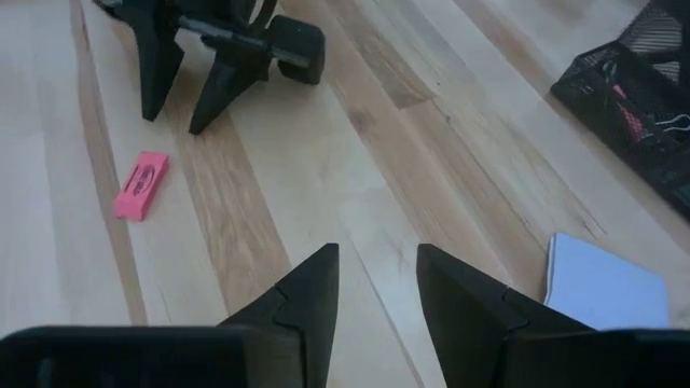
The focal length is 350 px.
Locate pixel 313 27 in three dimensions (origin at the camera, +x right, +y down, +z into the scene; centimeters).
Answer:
(-2.3, -12.0, 25.0)

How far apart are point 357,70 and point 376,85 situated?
24 mm

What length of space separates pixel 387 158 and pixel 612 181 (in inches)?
7.15

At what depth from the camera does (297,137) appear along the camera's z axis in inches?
10.93

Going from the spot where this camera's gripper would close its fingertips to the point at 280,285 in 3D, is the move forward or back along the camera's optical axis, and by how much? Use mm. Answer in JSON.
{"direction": "back", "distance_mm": 33}

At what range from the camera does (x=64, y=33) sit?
1.041 ft

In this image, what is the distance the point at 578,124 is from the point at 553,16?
0.493 feet

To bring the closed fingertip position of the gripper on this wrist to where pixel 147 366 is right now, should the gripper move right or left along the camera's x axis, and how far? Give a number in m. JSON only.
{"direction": "left", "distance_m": 0.032}

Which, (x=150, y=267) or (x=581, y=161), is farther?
(x=581, y=161)

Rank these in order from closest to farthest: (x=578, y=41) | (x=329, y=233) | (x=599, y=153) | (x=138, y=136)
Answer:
1. (x=329, y=233)
2. (x=138, y=136)
3. (x=599, y=153)
4. (x=578, y=41)

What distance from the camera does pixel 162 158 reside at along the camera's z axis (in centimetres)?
25.1

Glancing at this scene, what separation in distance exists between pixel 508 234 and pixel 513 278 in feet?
0.10

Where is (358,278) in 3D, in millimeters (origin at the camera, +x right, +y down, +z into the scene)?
(8, 54, 228)

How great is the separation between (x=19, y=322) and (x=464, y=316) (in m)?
0.25

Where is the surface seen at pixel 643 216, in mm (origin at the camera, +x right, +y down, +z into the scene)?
(226, 16, 265)

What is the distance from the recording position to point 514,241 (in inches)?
9.74

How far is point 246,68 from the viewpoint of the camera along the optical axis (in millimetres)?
266

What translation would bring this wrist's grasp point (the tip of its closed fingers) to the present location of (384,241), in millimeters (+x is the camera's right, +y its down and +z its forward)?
(16, 13, 132)

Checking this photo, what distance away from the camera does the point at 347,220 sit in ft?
0.81

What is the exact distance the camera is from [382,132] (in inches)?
11.24

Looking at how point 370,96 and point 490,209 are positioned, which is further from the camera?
point 370,96

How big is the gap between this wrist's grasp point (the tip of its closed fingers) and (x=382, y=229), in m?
0.14

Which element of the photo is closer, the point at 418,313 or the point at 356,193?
the point at 418,313

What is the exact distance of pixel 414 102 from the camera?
0.993ft

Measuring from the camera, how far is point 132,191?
238mm

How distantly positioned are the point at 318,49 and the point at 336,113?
0.06m

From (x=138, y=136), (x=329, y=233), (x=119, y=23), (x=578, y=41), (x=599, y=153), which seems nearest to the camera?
(x=329, y=233)
